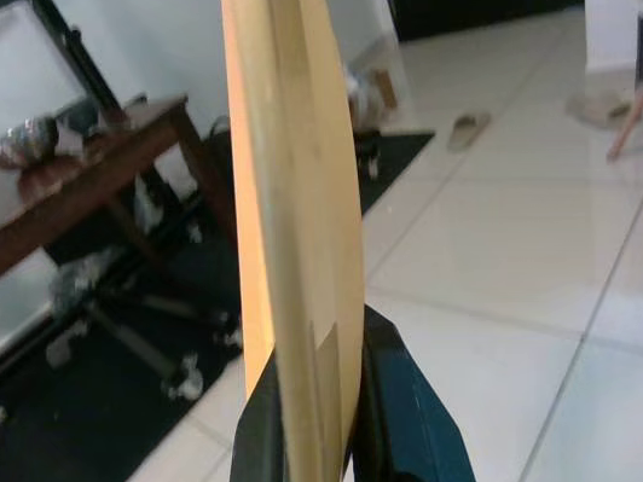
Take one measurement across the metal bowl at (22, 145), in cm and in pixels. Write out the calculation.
Actual span ≈ 8.4 cm
Edges: (13, 126), (32, 164)
Span in the image = √((32 - 13)² + (164 - 126)²) = 42 px
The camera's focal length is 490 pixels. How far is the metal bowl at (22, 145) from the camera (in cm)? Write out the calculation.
Depth = focal length × actual span / span in the image = 490 × 8.4 / 42 = 98.0 cm
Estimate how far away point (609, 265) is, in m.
0.985
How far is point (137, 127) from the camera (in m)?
0.878
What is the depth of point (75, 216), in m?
0.824
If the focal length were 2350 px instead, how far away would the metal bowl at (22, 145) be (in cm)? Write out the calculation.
Depth = focal length × actual span / span in the image = 2350 × 8.4 / 42 = 470.0 cm
